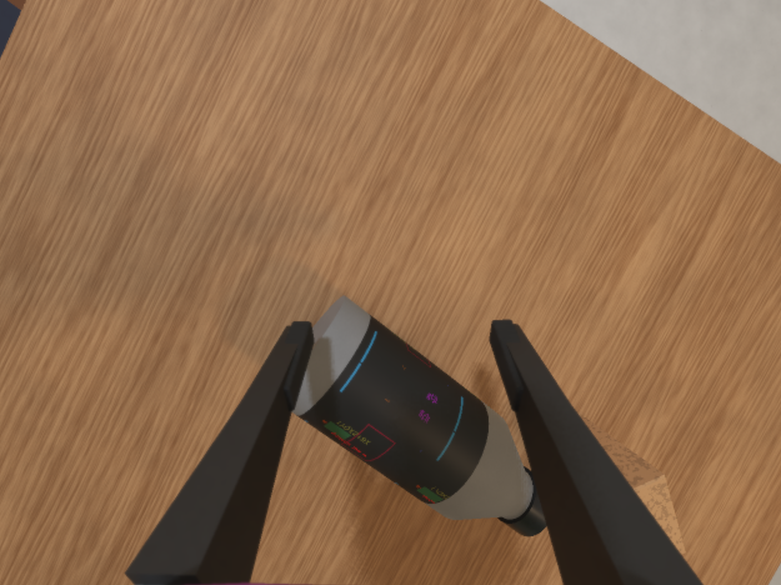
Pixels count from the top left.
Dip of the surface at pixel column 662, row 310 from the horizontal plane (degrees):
0
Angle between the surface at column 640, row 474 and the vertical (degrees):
0
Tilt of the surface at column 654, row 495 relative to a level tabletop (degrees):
0
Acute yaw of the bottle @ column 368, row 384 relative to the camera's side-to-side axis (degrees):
39
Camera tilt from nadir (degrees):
12
